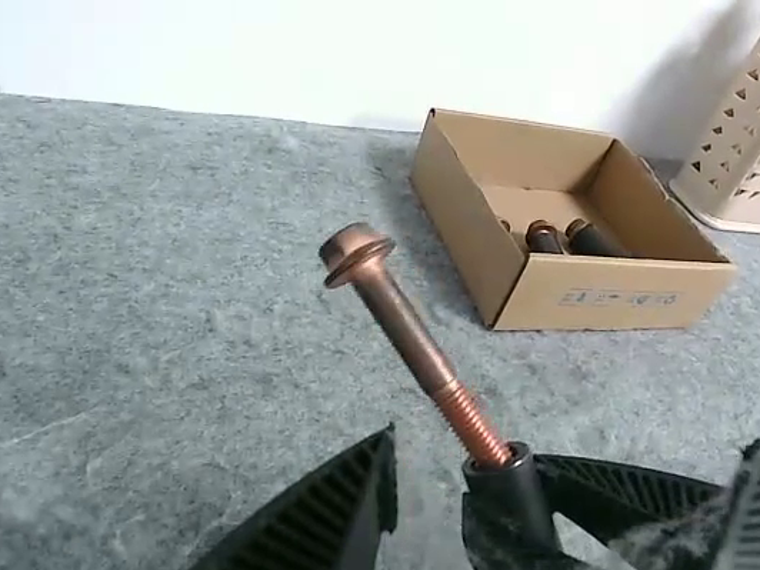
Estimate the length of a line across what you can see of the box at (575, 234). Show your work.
Physical span ≈ 18.3 cm
Edge pixels: (427, 213), (723, 255)
Span in pixels = √((723 − 427)² + (255 − 213)²) = 299 px
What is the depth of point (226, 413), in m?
0.259
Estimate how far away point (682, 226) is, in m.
0.419
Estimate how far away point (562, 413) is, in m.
0.319
